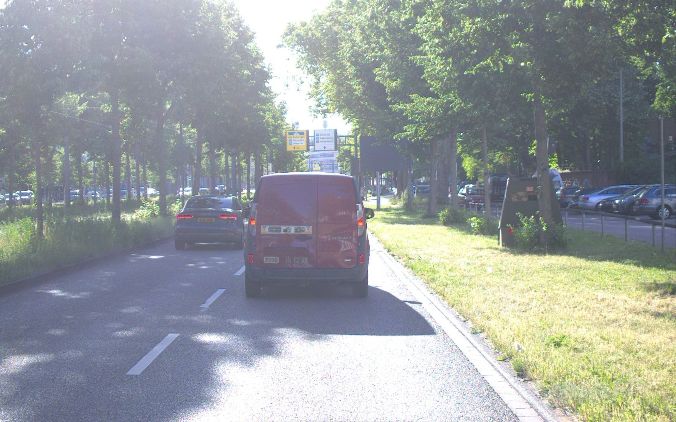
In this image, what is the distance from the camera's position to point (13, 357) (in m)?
11.2

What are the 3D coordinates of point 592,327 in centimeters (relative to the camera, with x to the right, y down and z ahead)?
(277, 130, 1303)

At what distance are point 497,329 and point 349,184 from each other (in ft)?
13.5

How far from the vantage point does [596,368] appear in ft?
32.4

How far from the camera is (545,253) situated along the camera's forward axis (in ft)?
85.6

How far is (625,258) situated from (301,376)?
1538 cm

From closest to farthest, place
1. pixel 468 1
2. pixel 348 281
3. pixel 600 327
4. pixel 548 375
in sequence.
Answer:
pixel 548 375, pixel 600 327, pixel 348 281, pixel 468 1

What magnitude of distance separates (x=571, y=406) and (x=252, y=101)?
45772 mm

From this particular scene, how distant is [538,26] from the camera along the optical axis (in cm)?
2615

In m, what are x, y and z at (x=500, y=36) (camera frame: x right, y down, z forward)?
(3.77, -3.89, 27.71)

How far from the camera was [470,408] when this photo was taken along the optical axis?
862 cm

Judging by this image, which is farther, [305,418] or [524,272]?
[524,272]

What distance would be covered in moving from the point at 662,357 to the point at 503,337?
1864 mm

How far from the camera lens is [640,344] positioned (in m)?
11.2

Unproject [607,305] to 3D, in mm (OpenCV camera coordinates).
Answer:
(3442, 1243, 15282)

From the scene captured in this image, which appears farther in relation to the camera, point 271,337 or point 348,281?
point 348,281

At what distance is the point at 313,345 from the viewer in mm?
12051

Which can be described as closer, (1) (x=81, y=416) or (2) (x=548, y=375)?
(1) (x=81, y=416)

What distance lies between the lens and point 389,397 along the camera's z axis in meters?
9.12

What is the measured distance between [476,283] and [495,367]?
795 cm

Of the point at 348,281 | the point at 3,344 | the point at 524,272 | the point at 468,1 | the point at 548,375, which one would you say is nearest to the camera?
the point at 548,375

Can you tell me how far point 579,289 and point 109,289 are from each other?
7235 millimetres

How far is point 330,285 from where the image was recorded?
16.0m
